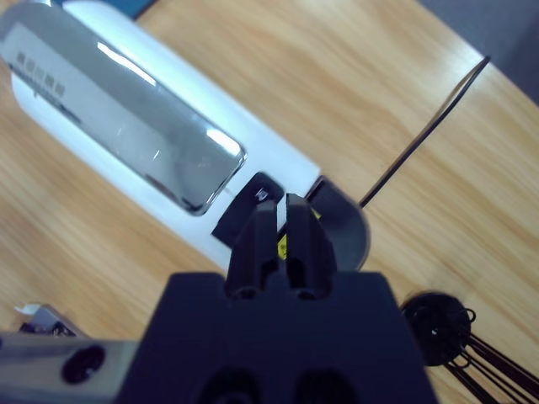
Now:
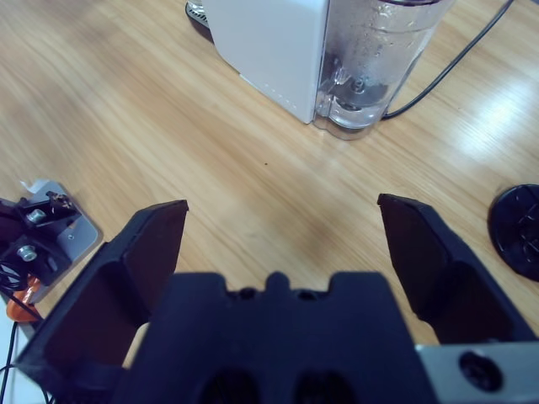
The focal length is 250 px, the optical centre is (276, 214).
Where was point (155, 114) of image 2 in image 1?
[113, 235]
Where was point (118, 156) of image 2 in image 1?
[91, 280]
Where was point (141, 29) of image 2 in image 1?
hidden
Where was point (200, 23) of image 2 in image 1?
hidden
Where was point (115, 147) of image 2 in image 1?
[86, 271]
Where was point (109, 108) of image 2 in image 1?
[67, 230]
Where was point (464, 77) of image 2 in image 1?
[398, 184]
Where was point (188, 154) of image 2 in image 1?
[152, 275]
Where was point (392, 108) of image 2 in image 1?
hidden
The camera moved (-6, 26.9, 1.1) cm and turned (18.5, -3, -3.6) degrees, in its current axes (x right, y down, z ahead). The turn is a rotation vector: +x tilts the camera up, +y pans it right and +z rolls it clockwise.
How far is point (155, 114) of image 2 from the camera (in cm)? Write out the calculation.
In image 1: (113, 235)
Lens distortion: small
With the camera's turn undone = (113, 235) rotated by (-18.5, 3, 3.6) degrees = (116, 309)
Shift in y = 309 − 114 = 195 px
Pixels from centre = 309 − 214 = 95 px
Depth = (focal length × move down − pixels from centre × move ahead) ÷ shift = (250 × 26.9 − 95 × 1.1) ÷ 195 = (6725 − 104.5) ÷ 195 = 6620.5 ÷ 195 = 34.0 cm
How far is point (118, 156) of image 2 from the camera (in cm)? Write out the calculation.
In image 1: (91, 280)
Lens distortion: small
With the camera's turn undone = (91, 280) rotated by (-18.5, 3, 3.6) degrees = (79, 359)
Shift in y = 359 − 156 = 203 px
Pixels from centre = 359 − 214 = 145 px
Depth = (focal length × move down − pixels from centre × move ahead) ÷ shift = (250 × 26.9 − 145 × 1.1) ÷ 203 = (6725 − 159.5) ÷ 203 = 6565.5 ÷ 203 = 32.3 cm
